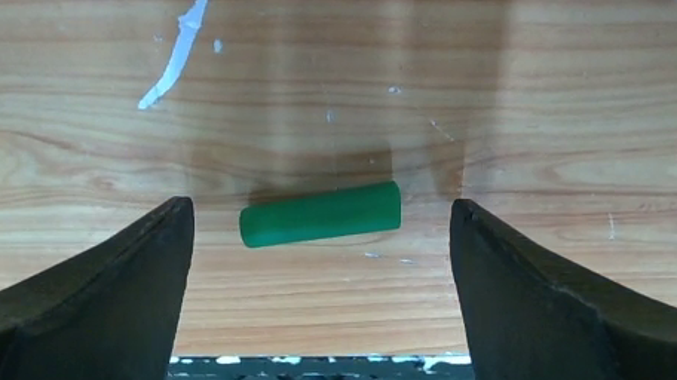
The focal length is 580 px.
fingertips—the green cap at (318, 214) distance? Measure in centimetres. 0.5 centimetres
